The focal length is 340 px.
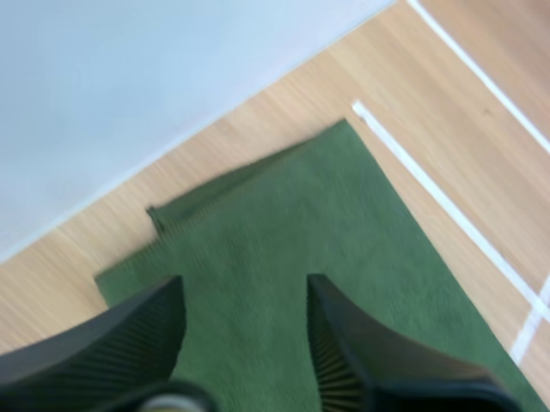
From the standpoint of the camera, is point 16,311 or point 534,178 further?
point 534,178

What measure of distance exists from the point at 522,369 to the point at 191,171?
306 mm

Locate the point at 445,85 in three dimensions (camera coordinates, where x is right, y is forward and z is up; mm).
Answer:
(169, 340, 122)

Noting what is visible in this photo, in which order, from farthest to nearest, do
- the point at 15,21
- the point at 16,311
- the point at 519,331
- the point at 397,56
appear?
1. the point at 397,56
2. the point at 519,331
3. the point at 15,21
4. the point at 16,311

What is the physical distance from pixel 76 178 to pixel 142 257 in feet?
0.217

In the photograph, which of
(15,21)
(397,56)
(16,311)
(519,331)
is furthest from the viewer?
(397,56)

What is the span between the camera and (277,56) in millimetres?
282

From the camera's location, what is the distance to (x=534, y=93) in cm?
38.3

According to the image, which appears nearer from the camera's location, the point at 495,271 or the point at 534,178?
the point at 495,271

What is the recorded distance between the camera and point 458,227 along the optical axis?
0.294 m

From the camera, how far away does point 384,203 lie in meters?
0.260

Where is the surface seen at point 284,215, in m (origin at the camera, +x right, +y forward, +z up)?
(0.002, 0.234, -0.008)

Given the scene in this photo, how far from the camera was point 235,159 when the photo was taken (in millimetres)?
246

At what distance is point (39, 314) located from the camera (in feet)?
0.603

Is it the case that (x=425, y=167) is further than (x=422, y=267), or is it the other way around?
(x=425, y=167)

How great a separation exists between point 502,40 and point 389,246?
0.321 m

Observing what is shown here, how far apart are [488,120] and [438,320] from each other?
225mm

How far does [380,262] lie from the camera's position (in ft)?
0.802

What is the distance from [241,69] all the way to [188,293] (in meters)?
0.176

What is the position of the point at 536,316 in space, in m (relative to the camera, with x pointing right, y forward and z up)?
(0.225, 0.291, -0.099)

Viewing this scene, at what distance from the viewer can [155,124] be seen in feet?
0.770

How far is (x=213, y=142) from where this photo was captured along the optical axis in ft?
0.803

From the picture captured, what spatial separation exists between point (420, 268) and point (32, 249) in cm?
25.8
